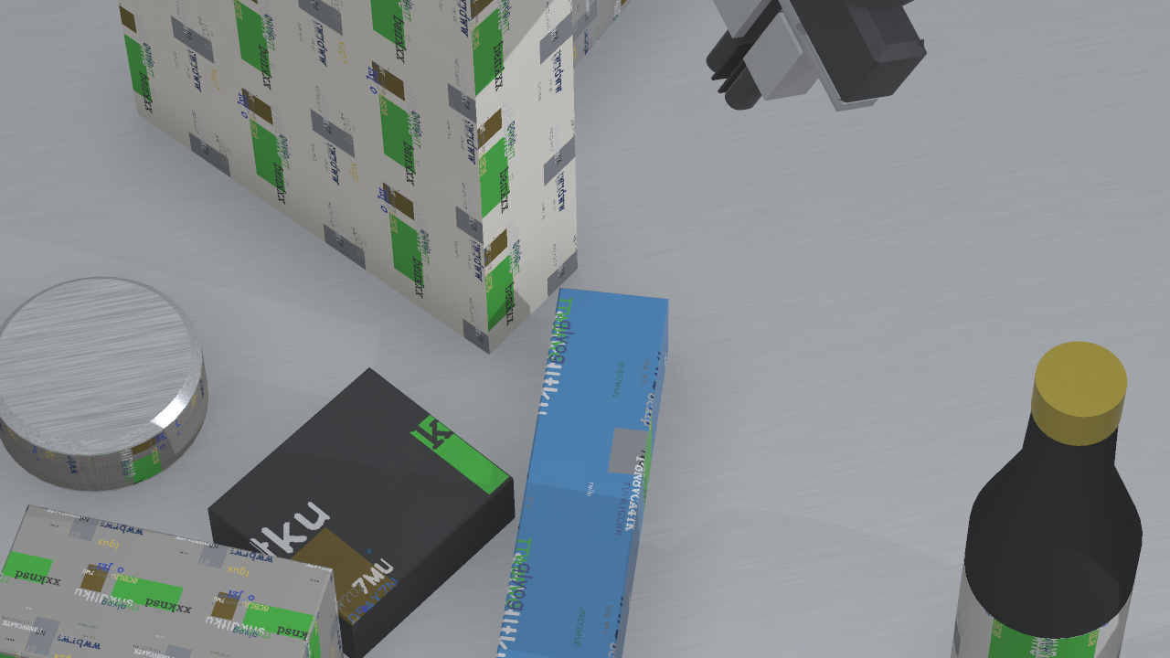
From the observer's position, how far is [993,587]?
1.315m

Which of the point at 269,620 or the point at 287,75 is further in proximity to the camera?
the point at 287,75

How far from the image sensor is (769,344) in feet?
5.041

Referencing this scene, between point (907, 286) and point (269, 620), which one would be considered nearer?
point (269, 620)

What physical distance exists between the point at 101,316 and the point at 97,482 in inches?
2.64

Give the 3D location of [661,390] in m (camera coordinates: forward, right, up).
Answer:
(1.519, 0.030, -0.025)

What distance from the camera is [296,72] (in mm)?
1482

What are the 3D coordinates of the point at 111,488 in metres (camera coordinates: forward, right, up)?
(1.493, -0.185, -0.062)

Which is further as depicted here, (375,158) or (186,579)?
(375,158)

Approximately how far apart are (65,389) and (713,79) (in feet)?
0.921

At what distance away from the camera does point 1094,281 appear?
5.094ft

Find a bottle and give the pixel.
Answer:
(1055,525)

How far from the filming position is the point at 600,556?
4.709ft

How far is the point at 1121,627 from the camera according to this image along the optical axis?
1.344m

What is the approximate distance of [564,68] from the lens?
4.743 feet

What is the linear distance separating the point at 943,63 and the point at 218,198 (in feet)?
1.024

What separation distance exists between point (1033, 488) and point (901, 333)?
264 mm

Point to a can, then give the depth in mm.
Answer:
(100, 384), 1486 mm

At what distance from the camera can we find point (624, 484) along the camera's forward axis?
1454 mm
